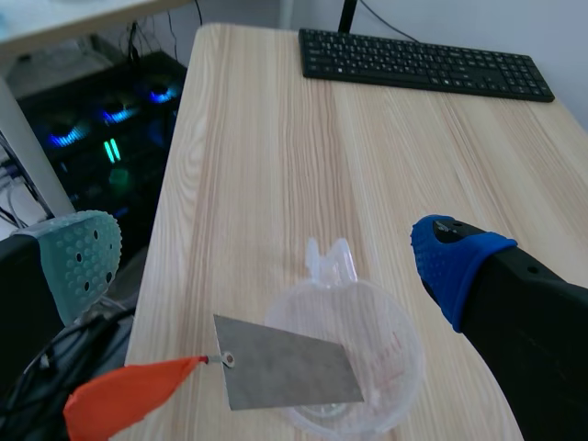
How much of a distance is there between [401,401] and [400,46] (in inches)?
21.68

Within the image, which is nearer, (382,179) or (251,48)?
(382,179)

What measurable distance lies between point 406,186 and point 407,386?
0.861ft

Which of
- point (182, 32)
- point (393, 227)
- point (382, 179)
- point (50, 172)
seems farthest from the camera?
point (182, 32)

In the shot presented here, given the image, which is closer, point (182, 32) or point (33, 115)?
point (33, 115)

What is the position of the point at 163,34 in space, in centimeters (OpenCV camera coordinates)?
(-38.4, -51.8, 100.2)

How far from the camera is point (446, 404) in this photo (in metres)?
0.28

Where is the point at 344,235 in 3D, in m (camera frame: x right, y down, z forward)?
(0.045, 0.017, 0.362)

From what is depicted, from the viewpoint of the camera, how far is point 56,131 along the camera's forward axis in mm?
714

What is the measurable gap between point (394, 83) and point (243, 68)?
0.729ft

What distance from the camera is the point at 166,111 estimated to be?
836mm

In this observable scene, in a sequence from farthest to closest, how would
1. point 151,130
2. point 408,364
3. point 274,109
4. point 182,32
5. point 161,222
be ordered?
1. point 182,32
2. point 151,130
3. point 274,109
4. point 161,222
5. point 408,364

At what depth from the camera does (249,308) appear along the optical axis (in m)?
0.30

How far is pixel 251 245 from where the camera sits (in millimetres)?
338

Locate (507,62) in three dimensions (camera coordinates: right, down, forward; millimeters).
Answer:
(353, -264, 602)

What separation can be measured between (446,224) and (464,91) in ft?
1.76

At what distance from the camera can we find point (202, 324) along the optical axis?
288 mm

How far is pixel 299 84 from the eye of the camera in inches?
20.12

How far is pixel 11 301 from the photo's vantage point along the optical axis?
3.01 inches

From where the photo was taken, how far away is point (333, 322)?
0.27m

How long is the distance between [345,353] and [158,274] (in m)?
0.17

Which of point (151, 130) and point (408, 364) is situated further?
point (151, 130)

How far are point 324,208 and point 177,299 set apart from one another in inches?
6.70
